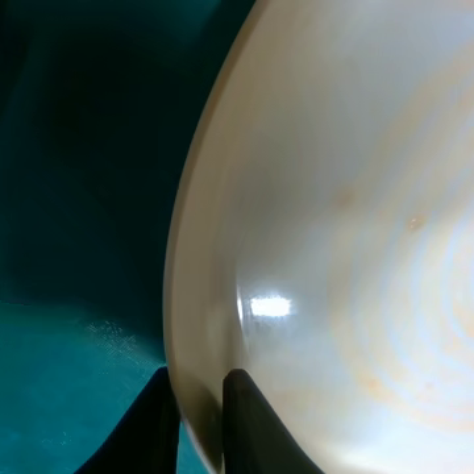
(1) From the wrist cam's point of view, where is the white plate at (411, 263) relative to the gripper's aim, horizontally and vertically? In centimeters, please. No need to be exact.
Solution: right 5, up 2
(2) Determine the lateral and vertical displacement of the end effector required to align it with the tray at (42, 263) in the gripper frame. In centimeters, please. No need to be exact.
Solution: left 3, up 3
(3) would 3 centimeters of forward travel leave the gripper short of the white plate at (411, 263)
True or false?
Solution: false
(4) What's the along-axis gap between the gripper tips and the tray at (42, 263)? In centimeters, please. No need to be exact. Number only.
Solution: 1
